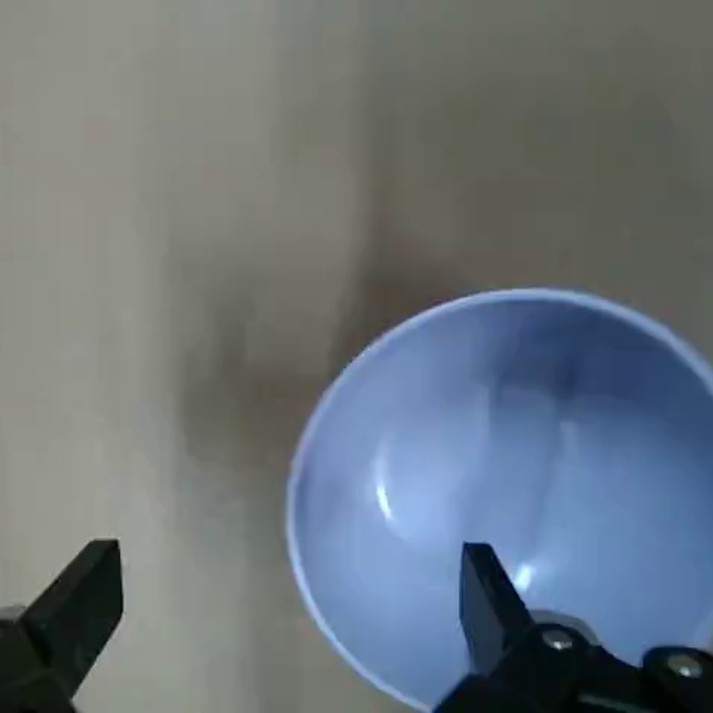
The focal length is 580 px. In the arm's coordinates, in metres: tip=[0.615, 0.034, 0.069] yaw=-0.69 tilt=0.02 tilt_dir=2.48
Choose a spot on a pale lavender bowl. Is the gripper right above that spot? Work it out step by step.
Pale lavender bowl: pixel (531, 490)
Where the gripper would land: (302, 513)
Gap right in the picture ≈ 0.084 m
Gap up in the picture ≈ -0.006 m (as if seen from straight overhead; perspective puts the point's pixel above the landing spot)
Picture right, in the arm's axes = (cos(yaw), sin(yaw)) = (cos(-0.69), sin(-0.69)) = (0.771, -0.637)
Picture up, in the arm's axes = (-sin(yaw), cos(yaw)) = (0.637, 0.771)
Move = gap right × picture right + gap up × picture up = 0.084 × (0.771, -0.637) + (-0.006) × (0.637, 0.771) = (0.061, -0.058) m
New position = tip + move = (0.615, 0.034) + (0.061, -0.058) = (0.676, -0.024) m
Length of the move = √(0.061² + (-0.058)²) = 0.084 m
Lined up (within 0.02 m)? 0.084 ≥ 0.02, so no
